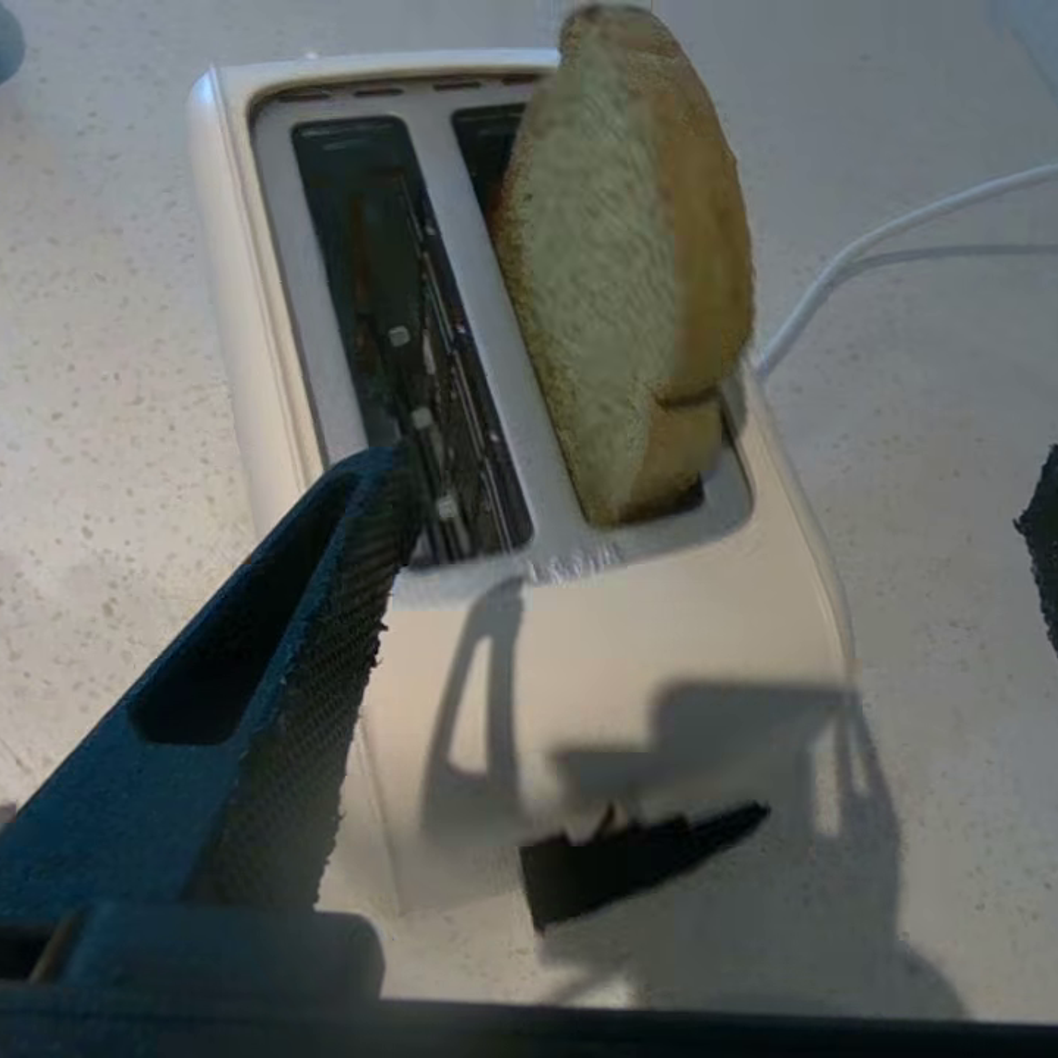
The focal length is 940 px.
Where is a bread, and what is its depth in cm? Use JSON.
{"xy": [628, 265], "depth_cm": 18.7}
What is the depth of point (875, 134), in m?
0.527
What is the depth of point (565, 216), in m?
0.214
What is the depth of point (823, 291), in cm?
47.9
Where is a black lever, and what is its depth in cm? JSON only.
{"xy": [628, 861], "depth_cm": 20.1}
